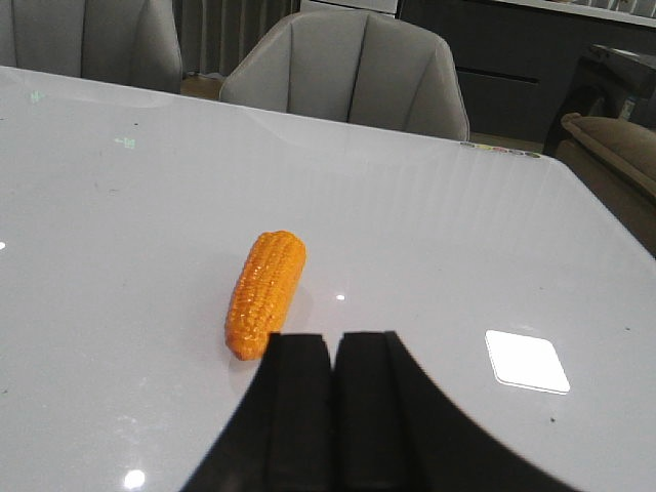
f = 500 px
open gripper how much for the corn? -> 4 cm
